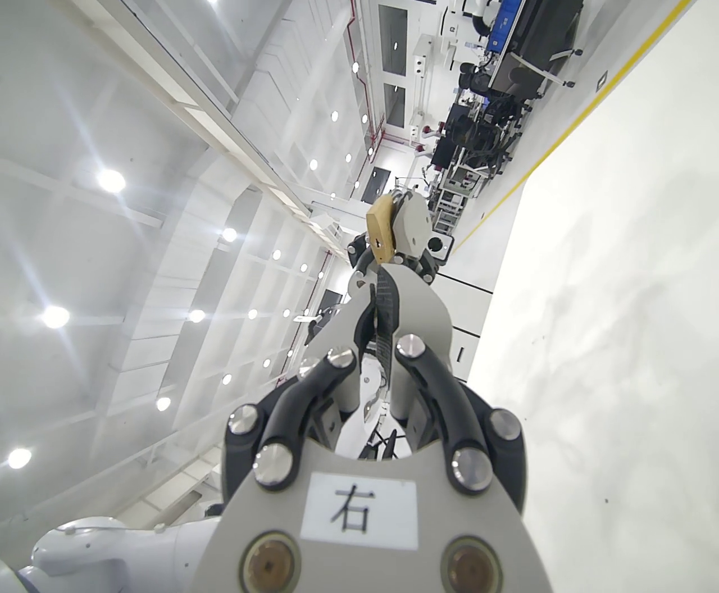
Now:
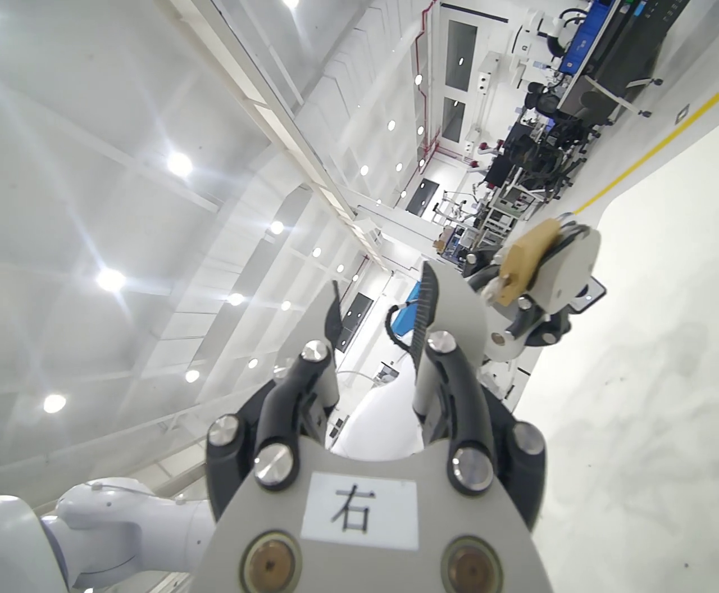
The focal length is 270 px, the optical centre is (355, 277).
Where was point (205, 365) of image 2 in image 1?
[176, 390]
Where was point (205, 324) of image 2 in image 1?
[168, 347]
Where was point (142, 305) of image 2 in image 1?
[95, 337]
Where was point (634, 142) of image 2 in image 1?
[562, 112]
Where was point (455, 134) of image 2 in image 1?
[400, 119]
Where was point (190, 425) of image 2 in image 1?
[170, 454]
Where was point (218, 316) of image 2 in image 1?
[180, 337]
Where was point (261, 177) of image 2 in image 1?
[204, 184]
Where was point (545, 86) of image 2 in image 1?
[476, 66]
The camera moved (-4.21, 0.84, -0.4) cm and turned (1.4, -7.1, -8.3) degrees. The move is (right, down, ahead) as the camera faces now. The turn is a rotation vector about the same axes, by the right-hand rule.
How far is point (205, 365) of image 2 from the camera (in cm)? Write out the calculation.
Same point in image 1: (176, 390)
Lens distortion: too large to triangulate
Depth by eye ≈ 429.1 cm
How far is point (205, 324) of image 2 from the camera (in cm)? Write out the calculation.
Same point in image 1: (168, 347)
Lens distortion: too large to triangulate
Depth by eye ≈ 390.7 cm
